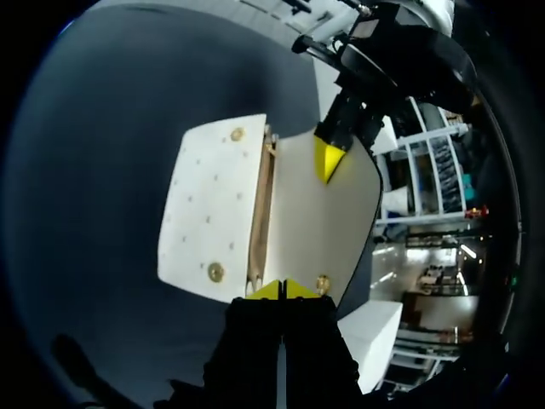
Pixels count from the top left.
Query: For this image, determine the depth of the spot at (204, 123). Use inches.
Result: ~10.3 in
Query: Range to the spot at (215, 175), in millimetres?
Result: ~175 mm
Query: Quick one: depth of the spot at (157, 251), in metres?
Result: ~0.203 m
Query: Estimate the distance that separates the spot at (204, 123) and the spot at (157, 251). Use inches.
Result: ~8.6 in
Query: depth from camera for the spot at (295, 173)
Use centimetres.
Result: ~19.7 cm
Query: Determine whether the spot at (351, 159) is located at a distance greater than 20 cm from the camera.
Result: no
